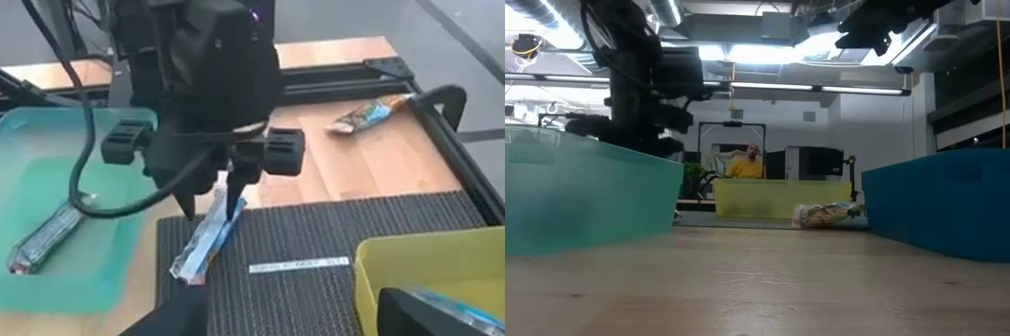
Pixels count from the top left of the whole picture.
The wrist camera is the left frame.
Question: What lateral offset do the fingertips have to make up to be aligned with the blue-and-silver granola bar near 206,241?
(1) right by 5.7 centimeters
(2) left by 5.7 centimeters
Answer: 2

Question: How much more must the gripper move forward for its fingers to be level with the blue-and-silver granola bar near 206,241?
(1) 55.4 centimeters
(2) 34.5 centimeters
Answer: 2

